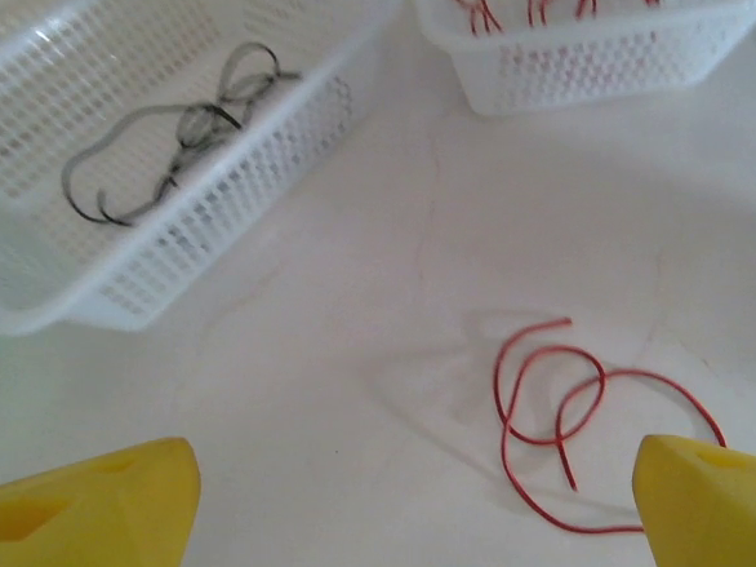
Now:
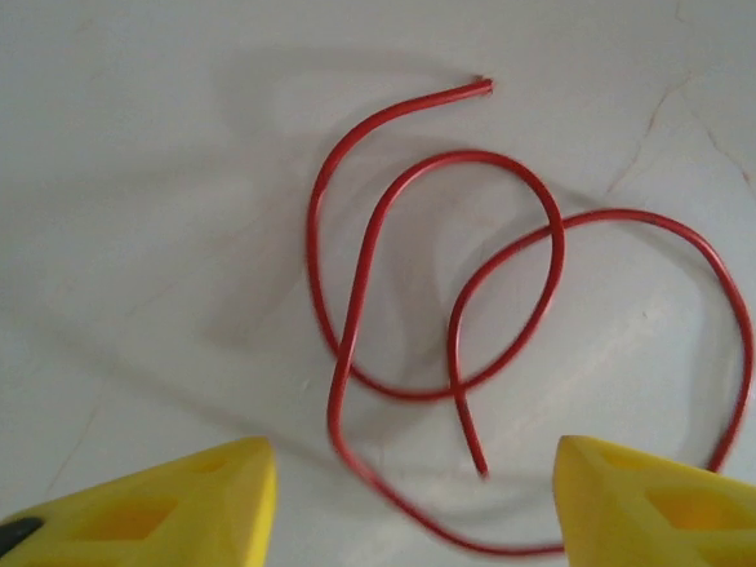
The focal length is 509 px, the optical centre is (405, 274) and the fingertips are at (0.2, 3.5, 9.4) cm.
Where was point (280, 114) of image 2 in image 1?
[485, 331]
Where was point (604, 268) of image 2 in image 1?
[629, 396]
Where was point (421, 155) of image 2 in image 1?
[542, 348]
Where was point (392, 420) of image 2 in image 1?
[530, 465]
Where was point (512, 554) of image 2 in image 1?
[593, 533]
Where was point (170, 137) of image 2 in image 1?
[443, 338]
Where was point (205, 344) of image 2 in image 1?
[450, 419]
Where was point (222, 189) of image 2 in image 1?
[461, 358]
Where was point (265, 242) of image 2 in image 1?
[477, 379]
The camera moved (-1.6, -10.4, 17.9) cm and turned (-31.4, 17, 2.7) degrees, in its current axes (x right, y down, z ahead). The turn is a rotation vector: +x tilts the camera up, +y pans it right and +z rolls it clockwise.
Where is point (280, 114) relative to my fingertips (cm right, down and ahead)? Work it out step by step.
In image 1: (485, 331)
Lens distortion: small
Without the rotation = (485, 331) rotated by (31.4, -17, -2.7) degrees = (325, 34)
Parallax in y = 34 - 114 = -80 px
Pixels from centre = 34 - 274 = -240 px
Depth = (focal length * move down - pixels from centre * move ahead) / parallax = (509 * (-10.4) - (-240) * 17.9) / (-80) = (-5293.6 - (-4296)) / (-80) = -997.6 / (-80) = 12.5 cm
Right of the camera = (x - centre x) * depth / focal length = (280 - 405) * 12.5 / 509 = -3.1 cm
Down from the camera = (y - centre y) * depth / focal length = (114 - 274) * 12.5 / 509 = -3.9 cm
From the fingertips = (right, down, depth) - fingertips = (-3.1, -3.9, 12.5) - (0.2, 3.5, 9.4) = (-3.3, -7.4, 3.1) cm
If I closed now, would that point be between the fingertips? no
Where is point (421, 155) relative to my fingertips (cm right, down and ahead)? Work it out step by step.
In image 1: (542, 348)
Lens distortion: small
Without the rotation = (542, 348) rotated by (31.4, -17, -2.7) degrees = (385, 54)
Parallax in y = 54 - 155 = -101 px
Pixels from centre = 54 - 274 = -220 px
Depth = (focal length * move down - pixels from centre * move ahead) / parallax = (509 * (-10.4) - (-220) * 17.9) / (-101) = (-5293.6 - (-3938)) / (-101) = -1355.6 / (-101) = 13.4 cm
Right of the camera = (x - centre x) * depth / focal length = (421 - 405) * 13.4 / 509 = 0.4 cm
Down from the camera = (y - centre y) * depth / focal length = (155 - 274) * 13.4 / 509 = -3.1 cm
From the fingertips = (right, down, depth) - fingertips = (0.4, -3.1, 13.4) - (0.2, 3.5, 9.4) = (0.2, -6.6, 4.0) cm
If I closed now, would that point be between the fingertips? no
